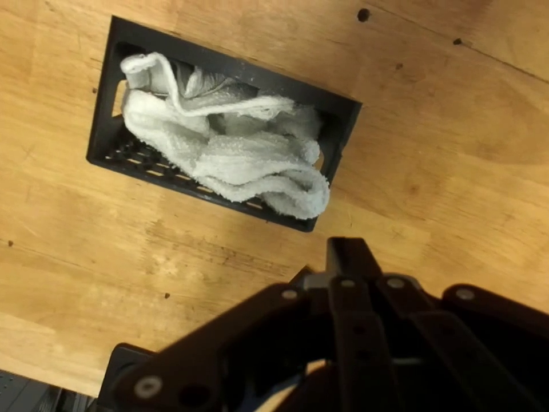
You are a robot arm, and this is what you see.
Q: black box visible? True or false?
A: True
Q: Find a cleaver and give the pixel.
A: Not in view
